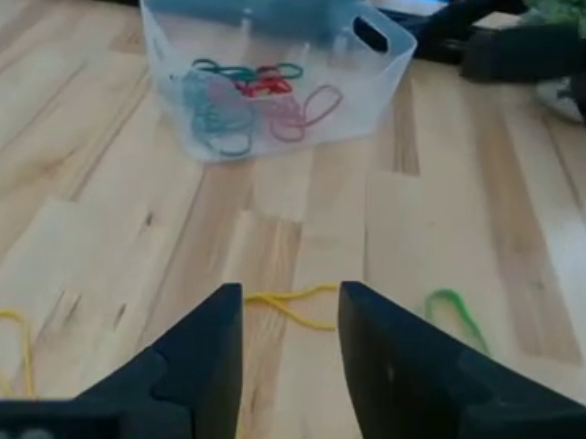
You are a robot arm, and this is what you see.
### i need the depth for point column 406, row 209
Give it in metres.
0.394m

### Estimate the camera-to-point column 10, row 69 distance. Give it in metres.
0.444m

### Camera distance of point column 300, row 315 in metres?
0.309m

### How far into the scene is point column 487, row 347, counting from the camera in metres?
0.317m

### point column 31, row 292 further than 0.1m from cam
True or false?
True

